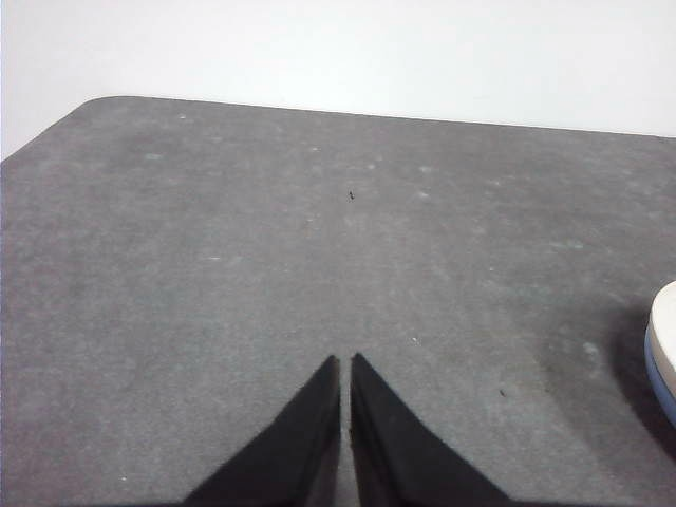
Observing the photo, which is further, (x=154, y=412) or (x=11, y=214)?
(x=11, y=214)

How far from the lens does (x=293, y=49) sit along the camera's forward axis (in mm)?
645

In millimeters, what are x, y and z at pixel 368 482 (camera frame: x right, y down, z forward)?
(4, 46, 98)

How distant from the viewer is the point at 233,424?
243mm

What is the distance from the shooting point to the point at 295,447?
0.080 meters

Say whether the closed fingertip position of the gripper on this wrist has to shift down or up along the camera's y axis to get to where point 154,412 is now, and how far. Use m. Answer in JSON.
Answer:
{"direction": "down", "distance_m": 0.051}

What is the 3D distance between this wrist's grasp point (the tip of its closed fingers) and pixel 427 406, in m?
0.157

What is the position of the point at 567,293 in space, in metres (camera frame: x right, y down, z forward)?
(0.171, 0.030, 0.371)

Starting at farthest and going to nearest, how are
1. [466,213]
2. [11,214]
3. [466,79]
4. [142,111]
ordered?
[466,79], [142,111], [466,213], [11,214]

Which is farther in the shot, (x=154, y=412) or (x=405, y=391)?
(x=405, y=391)

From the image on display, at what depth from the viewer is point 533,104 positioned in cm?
69.9

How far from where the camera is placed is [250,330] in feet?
0.993

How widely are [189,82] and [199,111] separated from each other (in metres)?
0.050

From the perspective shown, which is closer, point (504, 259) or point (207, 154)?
point (504, 259)

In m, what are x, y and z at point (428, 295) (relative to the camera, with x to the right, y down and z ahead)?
(0.060, 0.030, 0.351)

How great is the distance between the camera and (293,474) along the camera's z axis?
0.073 metres

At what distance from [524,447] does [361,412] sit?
188 mm

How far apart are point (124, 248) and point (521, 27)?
570 millimetres

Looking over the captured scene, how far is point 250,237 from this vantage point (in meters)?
0.395

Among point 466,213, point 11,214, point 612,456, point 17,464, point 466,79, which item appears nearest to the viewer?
point 17,464

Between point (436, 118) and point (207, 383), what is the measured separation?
560mm

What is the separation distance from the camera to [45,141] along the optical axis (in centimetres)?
51.9

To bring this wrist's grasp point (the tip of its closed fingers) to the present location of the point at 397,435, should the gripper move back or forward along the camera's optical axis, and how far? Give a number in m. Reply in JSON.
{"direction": "back", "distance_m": 0.040}

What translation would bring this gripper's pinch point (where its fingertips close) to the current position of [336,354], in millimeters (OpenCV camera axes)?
(-7, 31, 168)

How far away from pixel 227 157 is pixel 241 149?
30mm

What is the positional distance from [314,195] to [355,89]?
0.901ft

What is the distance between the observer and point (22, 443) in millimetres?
223
